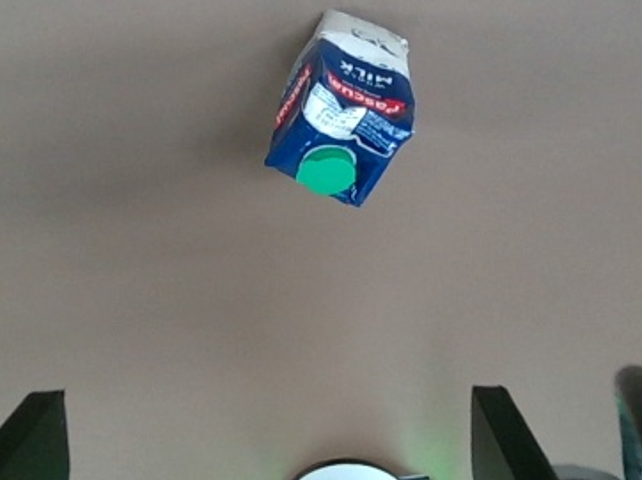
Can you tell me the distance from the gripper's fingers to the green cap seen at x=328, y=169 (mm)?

240 mm

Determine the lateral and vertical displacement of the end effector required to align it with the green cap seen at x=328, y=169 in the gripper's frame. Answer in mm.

right by 21 mm, then up by 21 mm

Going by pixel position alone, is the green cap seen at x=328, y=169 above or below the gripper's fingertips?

above

